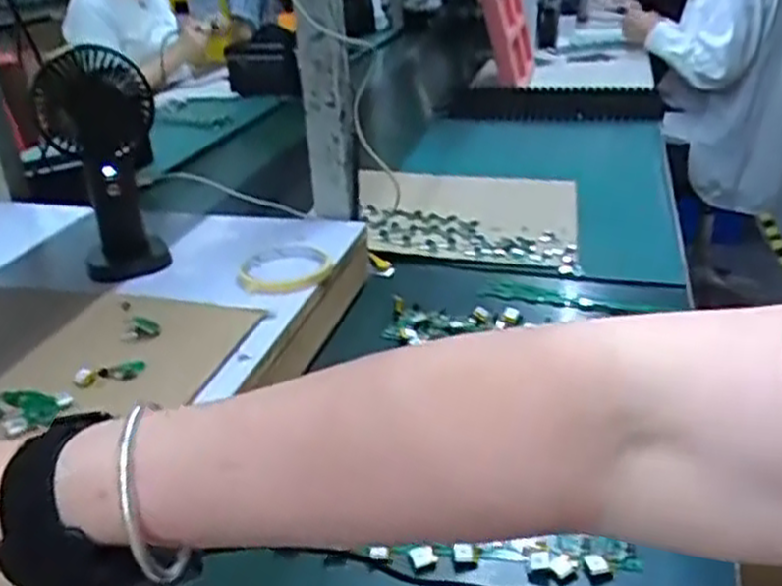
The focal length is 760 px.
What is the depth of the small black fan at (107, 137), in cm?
73.7
